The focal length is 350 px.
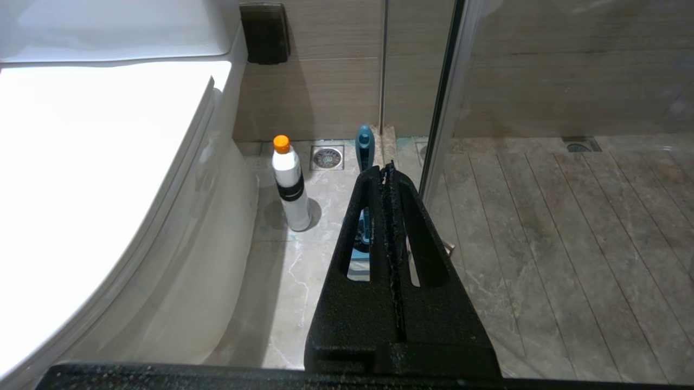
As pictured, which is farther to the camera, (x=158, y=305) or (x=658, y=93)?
(x=658, y=93)

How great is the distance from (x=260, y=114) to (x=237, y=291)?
468mm

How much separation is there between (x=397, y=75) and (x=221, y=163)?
48.3 centimetres

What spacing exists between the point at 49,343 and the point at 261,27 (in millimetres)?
656

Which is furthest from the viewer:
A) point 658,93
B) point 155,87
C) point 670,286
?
point 658,93

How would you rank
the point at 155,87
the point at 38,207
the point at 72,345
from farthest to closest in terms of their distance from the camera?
1. the point at 155,87
2. the point at 38,207
3. the point at 72,345

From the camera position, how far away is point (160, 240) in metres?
0.398

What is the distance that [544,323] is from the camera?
658 millimetres

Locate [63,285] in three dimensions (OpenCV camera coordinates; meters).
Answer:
(-0.266, 0.084, 0.324)

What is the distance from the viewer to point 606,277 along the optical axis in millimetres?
711

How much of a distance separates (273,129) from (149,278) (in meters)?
0.654

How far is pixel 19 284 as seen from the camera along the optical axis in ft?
1.080

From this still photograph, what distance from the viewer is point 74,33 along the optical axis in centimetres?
54.2

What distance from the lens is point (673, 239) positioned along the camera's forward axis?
761 mm

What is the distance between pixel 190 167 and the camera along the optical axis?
459mm

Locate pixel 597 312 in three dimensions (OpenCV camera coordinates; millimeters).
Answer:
(481, 225, 670)

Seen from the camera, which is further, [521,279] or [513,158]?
[513,158]

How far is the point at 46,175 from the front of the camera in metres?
0.423

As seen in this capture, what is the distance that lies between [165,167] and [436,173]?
1.027 feet

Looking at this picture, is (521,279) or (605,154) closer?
(521,279)

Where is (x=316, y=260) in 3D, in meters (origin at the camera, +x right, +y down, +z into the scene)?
(-0.072, 0.145, 0.787)

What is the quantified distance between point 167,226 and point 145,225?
0.134ft

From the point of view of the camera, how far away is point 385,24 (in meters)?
0.724
